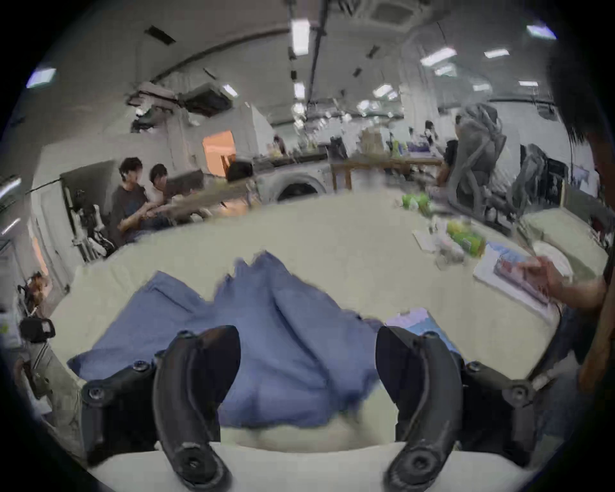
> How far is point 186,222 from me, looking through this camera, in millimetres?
1544 mm.
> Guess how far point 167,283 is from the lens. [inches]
14.8 in.
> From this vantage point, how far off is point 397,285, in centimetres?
28.7 cm.
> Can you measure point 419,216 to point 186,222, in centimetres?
187.4 cm.
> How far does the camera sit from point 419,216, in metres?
0.548 m.
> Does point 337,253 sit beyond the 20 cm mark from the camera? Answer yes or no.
Yes.
